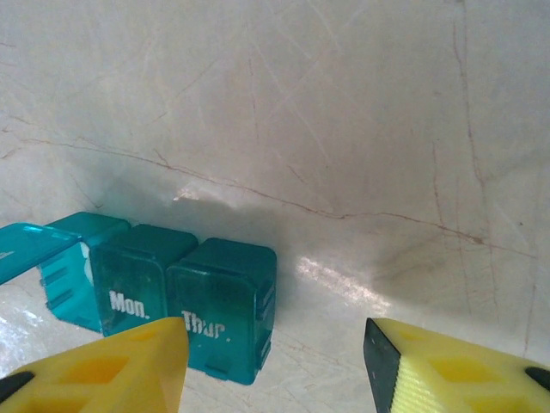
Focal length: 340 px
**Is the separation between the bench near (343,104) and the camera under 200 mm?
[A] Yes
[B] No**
A

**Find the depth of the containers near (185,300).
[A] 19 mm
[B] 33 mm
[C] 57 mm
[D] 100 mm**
D

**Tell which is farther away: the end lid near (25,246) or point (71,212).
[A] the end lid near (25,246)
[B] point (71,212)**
B

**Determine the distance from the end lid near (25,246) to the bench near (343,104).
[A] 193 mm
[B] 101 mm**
B

